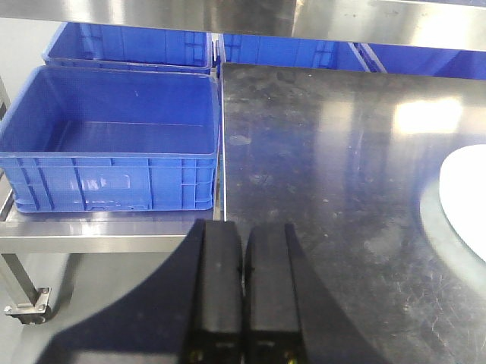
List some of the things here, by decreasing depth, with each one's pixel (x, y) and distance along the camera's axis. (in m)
- blue plastic crate: [74, 44], 1.145 m
- blue plastic crate: [238, 48], 1.079 m
- blue plastic crate: [74, 139], 0.953 m
- white plate: [462, 179], 0.384 m

